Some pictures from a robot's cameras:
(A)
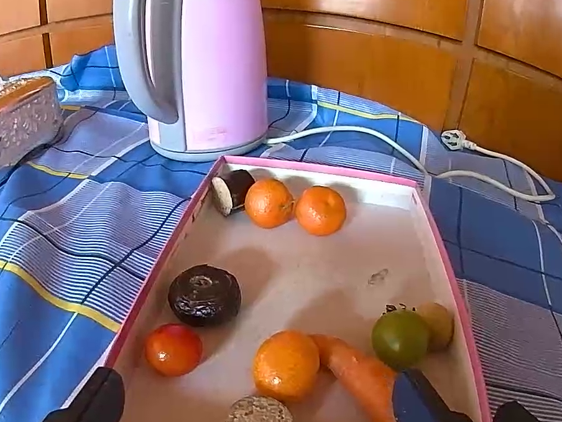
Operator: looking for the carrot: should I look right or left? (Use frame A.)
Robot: right
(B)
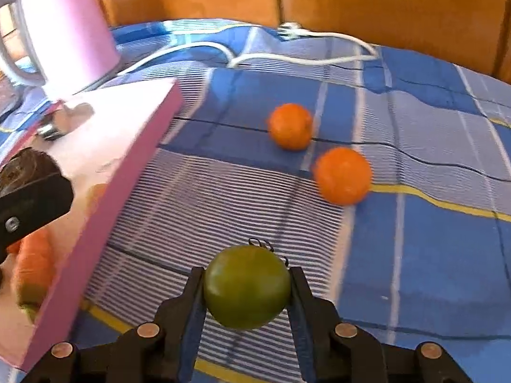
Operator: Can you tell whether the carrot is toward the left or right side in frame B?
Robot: left
